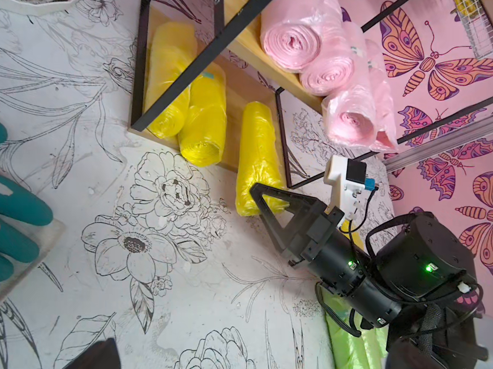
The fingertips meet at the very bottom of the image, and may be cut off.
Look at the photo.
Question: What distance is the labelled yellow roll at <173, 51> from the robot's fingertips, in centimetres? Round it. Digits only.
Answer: 34

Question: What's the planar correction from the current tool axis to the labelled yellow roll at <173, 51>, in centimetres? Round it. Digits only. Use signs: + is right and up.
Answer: [-10, 8]

